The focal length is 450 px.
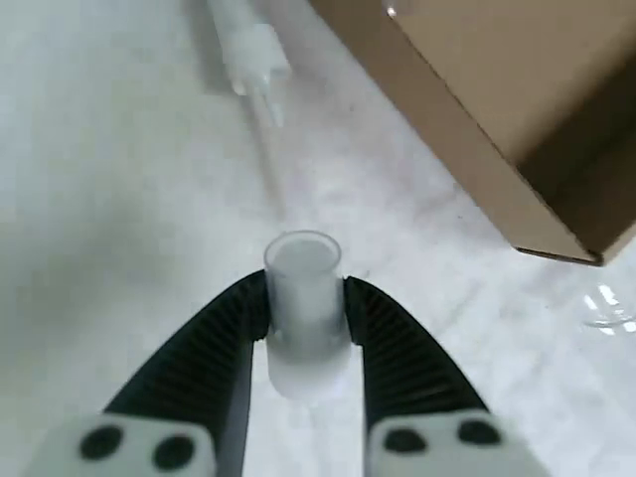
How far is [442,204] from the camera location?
0.201 m

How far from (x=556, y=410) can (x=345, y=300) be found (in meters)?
0.147

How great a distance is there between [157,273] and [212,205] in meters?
0.036

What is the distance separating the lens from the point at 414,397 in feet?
0.291

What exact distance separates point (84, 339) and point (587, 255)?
0.195 m

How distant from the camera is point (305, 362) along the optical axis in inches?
5.05

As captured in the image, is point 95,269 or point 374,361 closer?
point 374,361

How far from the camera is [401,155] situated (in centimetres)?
19.7

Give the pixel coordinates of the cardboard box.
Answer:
(468,110)

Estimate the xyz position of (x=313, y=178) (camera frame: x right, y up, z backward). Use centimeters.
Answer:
(-0.6, 2.6, -19.1)

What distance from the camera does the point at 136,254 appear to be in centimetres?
18.3

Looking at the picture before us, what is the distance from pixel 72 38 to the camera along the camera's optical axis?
17.4 cm

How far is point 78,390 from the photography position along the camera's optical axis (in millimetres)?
184

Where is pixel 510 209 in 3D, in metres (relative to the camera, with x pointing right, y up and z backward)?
(0.073, 0.012, -0.178)

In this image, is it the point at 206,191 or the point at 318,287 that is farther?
the point at 206,191

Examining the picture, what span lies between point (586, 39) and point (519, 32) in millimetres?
36

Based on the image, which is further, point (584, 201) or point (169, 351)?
point (584, 201)

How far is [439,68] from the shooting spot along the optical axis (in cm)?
19.8
